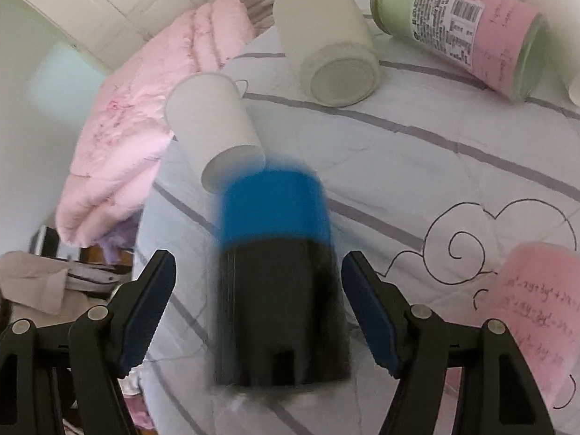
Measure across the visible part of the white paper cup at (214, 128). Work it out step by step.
Actual size: about 5.8 cm
Edge pixels: (181, 146), (246, 111)
Apparent size = sqrt((246 - 181)^2 + (146 - 111)^2) = 74 px
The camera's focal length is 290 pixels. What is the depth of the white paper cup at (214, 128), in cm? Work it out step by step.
Distance from the camera = focal length * actual size / apparent size = 290 * 5.8 / 74 = 22.7 cm
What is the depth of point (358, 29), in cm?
17.4
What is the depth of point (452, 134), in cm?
15.2
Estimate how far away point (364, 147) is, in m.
0.187
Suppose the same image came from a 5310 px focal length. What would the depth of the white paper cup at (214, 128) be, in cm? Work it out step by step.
Distance from the camera = focal length * actual size / apparent size = 5310 * 5.8 / 74 = 416.2 cm
